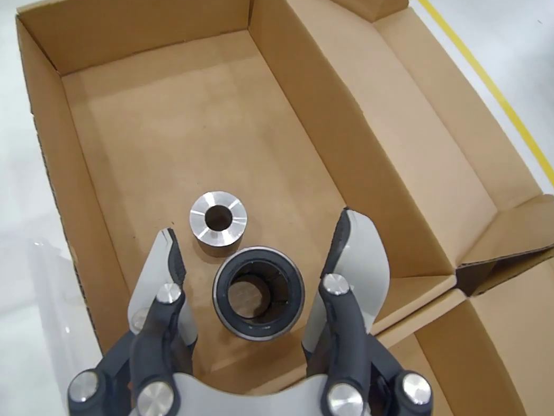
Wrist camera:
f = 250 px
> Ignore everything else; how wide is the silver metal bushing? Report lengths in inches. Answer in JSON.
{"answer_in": 1.5}
